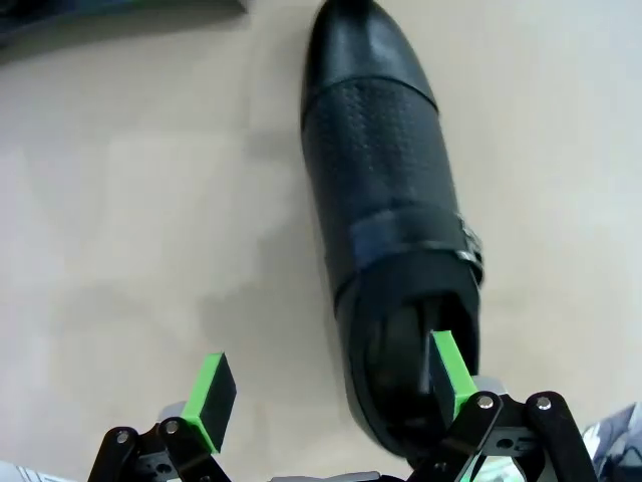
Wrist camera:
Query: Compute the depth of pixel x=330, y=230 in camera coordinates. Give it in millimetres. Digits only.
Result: 175
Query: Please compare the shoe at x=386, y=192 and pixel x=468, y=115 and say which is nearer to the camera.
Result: shoe at x=386, y=192
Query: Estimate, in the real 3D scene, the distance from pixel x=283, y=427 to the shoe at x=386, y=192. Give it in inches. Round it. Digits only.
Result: 8
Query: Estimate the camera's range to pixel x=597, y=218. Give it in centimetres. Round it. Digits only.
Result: 26
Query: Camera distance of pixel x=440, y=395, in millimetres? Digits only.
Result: 122
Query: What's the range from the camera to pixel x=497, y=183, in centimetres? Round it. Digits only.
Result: 24
